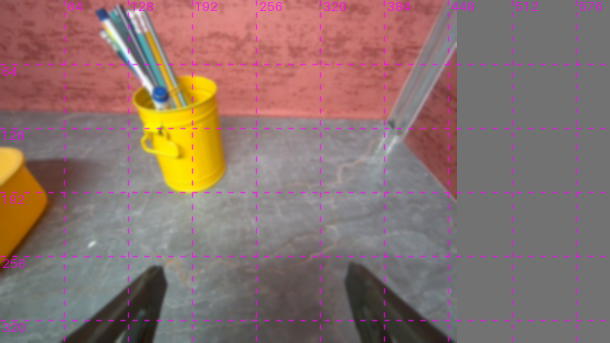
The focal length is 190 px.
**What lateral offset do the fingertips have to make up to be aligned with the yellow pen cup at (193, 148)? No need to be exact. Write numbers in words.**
seven centimetres left

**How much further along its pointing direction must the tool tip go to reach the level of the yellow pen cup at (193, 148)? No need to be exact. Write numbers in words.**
fifteen centimetres

